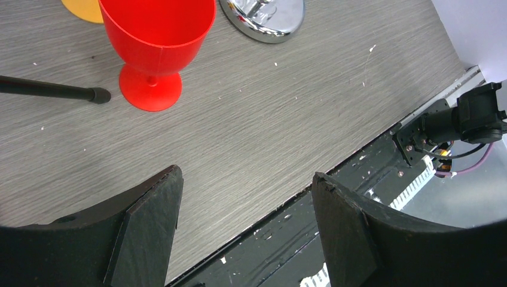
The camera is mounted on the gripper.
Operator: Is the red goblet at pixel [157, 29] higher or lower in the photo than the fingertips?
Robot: higher
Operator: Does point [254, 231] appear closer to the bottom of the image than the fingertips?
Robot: yes
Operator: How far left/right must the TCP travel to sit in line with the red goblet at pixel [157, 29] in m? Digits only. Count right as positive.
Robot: -0.091
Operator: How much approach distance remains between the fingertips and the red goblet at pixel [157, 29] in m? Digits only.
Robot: 0.167
